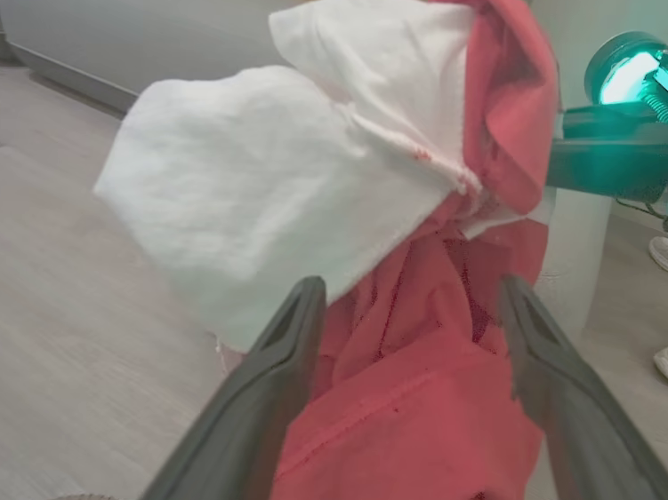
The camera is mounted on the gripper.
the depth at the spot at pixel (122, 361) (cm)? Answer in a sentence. Along the camera's viewing axis, the spot at pixel (122, 361) is 72 cm out.
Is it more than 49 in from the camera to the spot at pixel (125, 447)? no
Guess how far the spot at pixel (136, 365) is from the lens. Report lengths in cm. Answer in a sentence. Seen from the camera, the spot at pixel (136, 365) lies at a depth of 71 cm.
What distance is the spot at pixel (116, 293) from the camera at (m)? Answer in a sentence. Relative to the camera, the spot at pixel (116, 293) sits at a depth of 0.83 m.
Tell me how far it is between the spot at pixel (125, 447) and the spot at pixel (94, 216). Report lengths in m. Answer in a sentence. The direct distance between the spot at pixel (125, 447) and the spot at pixel (94, 216) works out to 0.57 m.
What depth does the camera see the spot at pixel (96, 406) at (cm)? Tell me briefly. The spot at pixel (96, 406) sits 66 cm from the camera.
